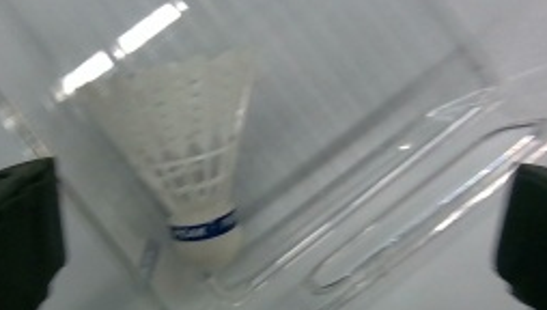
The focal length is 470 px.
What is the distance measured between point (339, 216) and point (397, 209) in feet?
0.082

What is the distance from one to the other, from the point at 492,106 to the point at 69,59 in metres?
0.181

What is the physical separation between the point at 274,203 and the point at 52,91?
10.5 cm

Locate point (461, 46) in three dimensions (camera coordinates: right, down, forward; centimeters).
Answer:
(8.1, -4.7, 20.9)

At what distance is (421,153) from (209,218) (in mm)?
95

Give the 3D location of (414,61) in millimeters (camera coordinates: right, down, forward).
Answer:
(60, -40, 206)

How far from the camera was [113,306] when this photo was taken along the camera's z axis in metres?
0.188

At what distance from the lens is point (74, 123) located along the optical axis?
19.1 cm

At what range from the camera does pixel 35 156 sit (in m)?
0.190

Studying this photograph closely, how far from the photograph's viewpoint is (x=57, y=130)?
0.190m

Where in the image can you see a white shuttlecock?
(199, 149)

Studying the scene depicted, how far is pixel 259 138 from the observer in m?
0.198

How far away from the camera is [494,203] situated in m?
0.207

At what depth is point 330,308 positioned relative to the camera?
198 millimetres

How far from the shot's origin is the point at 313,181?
19.9cm
